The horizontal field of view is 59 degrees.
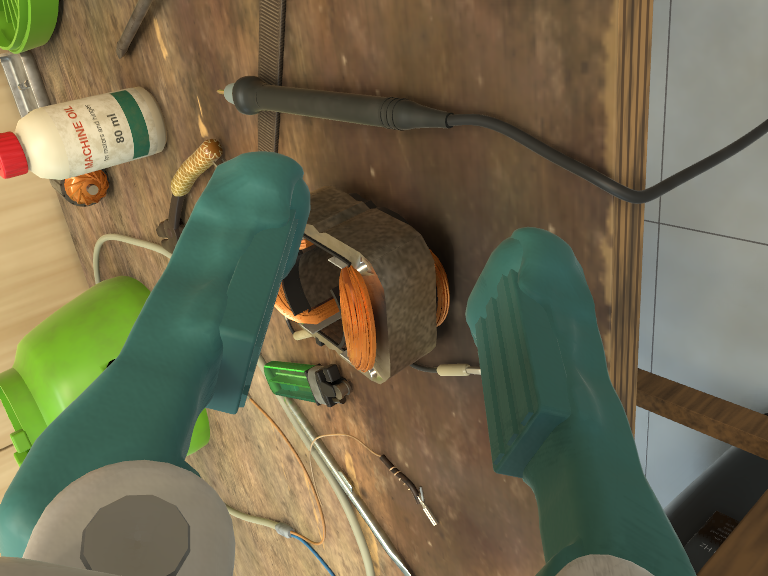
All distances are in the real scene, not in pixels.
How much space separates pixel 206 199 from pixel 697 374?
1.061 meters

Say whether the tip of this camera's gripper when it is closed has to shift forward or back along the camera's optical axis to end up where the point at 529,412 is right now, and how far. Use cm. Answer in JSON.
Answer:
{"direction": "back", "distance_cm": 3.0}

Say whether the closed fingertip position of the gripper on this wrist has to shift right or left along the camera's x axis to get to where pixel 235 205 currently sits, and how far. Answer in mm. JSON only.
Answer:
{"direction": "left", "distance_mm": 24}

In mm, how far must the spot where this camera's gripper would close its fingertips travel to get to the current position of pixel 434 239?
149

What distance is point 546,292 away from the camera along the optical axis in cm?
11.0

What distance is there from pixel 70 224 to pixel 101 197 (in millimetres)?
189

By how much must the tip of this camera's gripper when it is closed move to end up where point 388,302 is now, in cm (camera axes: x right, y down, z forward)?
(0.0, 1.3, 12.2)

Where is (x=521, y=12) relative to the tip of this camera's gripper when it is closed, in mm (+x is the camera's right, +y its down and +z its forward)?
(39, -73, 78)

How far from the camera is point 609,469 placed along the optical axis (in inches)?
3.50

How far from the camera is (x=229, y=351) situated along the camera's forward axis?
87 mm

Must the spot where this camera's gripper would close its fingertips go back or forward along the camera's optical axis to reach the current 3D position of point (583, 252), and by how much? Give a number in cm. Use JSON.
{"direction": "forward", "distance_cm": 9.4}

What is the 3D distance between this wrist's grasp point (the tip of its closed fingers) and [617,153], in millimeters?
103

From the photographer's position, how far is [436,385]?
0.308 m

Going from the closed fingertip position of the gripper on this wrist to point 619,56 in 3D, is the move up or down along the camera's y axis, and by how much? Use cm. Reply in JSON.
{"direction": "up", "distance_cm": 5.5}

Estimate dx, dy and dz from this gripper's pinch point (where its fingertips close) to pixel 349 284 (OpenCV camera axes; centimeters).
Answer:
(-1.4, 0.6, 12.4)

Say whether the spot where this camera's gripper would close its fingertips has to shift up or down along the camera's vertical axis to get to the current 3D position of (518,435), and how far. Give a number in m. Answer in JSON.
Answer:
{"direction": "down", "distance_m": 0.028}

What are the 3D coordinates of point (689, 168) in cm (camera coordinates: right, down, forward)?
(9.5, -3.7, 21.3)

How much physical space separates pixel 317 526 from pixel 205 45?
32.8 centimetres

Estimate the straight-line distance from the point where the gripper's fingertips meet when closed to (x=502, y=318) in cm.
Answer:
2.5

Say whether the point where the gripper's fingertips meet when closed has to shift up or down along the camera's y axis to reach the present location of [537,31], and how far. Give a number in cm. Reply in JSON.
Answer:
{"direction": "up", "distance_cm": 6.7}
